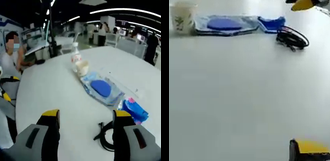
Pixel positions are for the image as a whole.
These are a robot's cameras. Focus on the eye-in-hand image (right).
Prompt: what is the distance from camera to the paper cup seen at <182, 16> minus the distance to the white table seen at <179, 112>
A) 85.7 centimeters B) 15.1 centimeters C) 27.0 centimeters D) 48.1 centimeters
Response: B

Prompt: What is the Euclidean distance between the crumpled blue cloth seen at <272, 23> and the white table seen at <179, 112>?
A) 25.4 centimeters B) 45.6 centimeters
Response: B

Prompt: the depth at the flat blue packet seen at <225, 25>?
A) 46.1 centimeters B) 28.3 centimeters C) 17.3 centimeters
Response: A

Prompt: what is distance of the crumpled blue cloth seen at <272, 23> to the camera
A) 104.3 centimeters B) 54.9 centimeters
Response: B

